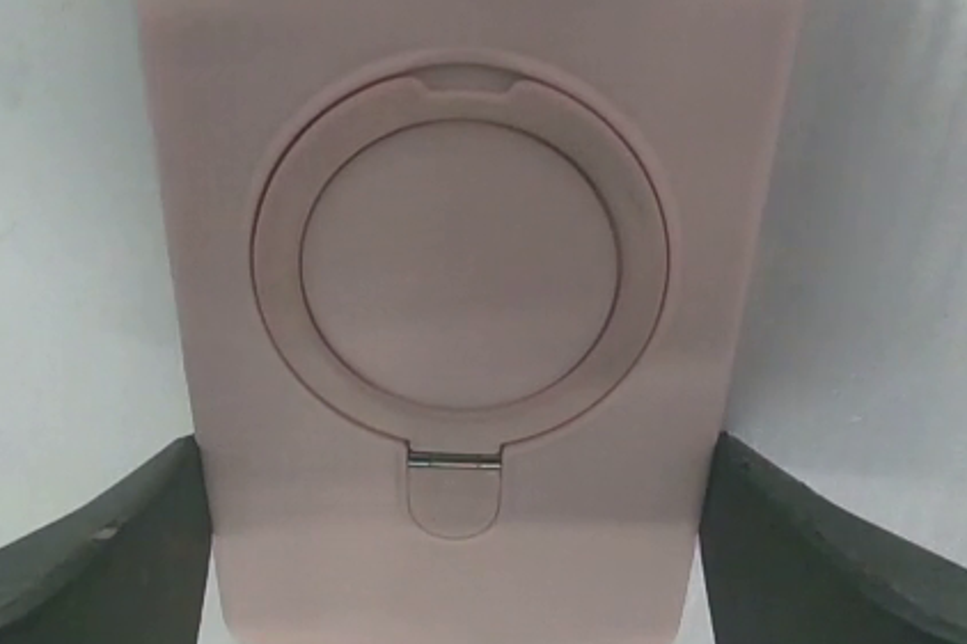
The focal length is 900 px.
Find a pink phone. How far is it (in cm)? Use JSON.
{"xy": [470, 35], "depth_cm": 10.5}
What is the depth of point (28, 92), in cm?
14.5
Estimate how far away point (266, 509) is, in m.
0.141
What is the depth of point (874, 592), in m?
0.084
